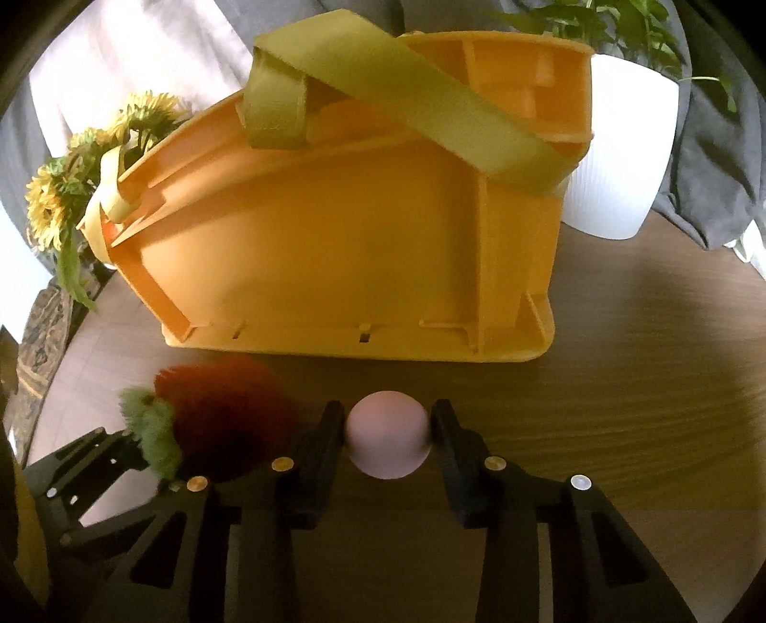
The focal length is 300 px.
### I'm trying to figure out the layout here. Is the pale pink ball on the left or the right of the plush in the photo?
Right

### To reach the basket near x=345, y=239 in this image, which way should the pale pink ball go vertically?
Up

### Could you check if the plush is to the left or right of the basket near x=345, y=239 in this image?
Left

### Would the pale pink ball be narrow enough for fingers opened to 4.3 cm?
Yes

